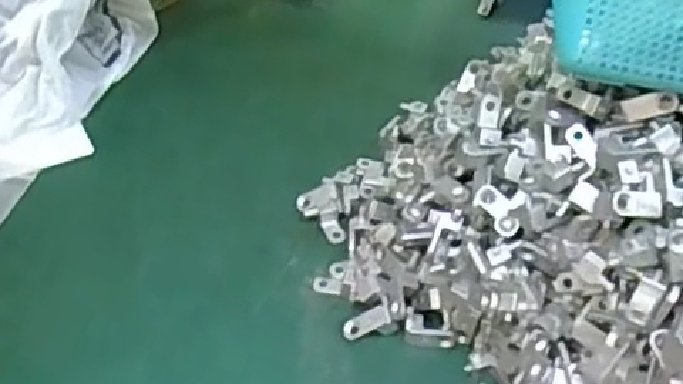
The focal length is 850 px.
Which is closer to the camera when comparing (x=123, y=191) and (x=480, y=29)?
(x=123, y=191)

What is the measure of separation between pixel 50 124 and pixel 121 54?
8.0 cm

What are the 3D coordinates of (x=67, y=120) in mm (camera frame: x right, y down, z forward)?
(-163, -43, 508)

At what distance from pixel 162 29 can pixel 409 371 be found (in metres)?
0.327

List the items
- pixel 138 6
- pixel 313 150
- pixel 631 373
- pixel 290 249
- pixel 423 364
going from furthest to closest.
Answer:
1. pixel 138 6
2. pixel 313 150
3. pixel 290 249
4. pixel 423 364
5. pixel 631 373

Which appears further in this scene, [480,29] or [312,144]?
[480,29]

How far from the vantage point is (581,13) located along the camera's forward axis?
0.330 m

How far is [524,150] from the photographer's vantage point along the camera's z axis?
37.1 cm

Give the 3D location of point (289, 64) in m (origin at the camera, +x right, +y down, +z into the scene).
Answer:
(-0.035, -0.085, 0.569)

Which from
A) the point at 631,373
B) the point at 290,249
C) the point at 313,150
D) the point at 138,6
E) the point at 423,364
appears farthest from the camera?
the point at 138,6

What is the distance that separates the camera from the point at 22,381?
388 millimetres

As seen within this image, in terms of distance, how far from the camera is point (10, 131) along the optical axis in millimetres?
498

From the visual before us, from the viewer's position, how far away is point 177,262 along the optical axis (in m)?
0.435

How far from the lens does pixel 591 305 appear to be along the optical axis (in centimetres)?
35.1

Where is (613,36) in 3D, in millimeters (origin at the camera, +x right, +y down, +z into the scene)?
(108, -62, 335)

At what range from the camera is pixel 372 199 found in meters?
0.441

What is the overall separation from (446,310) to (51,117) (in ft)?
0.868

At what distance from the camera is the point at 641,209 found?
0.327 m

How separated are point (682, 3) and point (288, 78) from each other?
0.933 ft

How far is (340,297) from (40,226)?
6.70 inches

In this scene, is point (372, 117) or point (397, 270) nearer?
point (397, 270)

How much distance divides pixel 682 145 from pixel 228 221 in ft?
0.756

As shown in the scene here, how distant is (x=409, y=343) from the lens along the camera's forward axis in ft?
1.272
